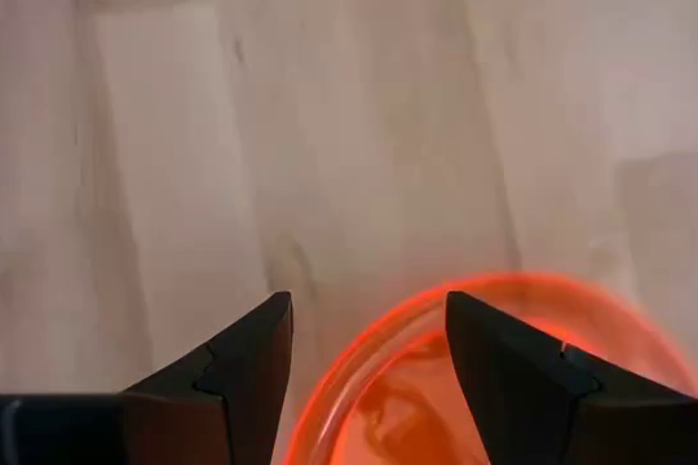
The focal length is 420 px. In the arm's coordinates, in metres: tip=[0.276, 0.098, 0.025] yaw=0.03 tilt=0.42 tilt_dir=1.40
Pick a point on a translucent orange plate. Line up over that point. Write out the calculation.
Translucent orange plate: at (424, 401)
Going straight down, the gripper lands at: (355, 293)
Error right in the image ≈ 0.024 m
Error up in the image ≈ -0.037 m
Image right, in the arm's axes = (cos(yaw), sin(yaw)) = (cos(0.03), sin(0.03)) = (1.000, 0.030)
Image up, in the arm's axes = (-sin(yaw), cos(yaw)) = (-0.030, 1.000)
Move = error right × image right + error up × image up = 0.024 × (1.000, 0.030) + (-0.037) × (-0.030, 1.000) = (0.025, -0.036) m
New position = tip + move = (0.276, 0.098) + (0.025, -0.036) = (0.301, 0.062) m
Length of the move = √(0.025² + (-0.036)²) = 0.044 m
Lined up before moving (within 0.02 m)? 0.044 ≥ 0.02, so no
